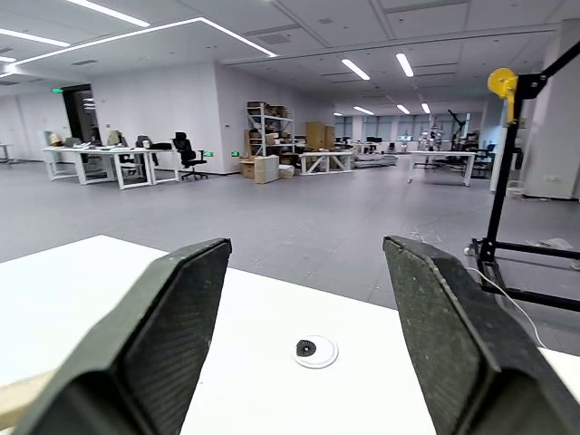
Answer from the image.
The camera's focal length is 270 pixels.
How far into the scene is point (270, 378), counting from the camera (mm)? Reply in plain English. The z-distance from the camera to point (270, 378) is 308 mm.
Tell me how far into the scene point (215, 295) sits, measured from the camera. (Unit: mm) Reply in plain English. In camera coordinates, point (215, 295) has a depth of 88 mm.
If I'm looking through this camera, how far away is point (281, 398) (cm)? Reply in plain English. Point (281, 398) appears at a camera distance of 28.6 cm.
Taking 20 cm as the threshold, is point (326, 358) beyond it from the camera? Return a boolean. true
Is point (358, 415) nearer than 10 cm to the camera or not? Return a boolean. false
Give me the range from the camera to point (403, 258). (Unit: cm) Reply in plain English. Point (403, 258) sits 8.1 cm from the camera.
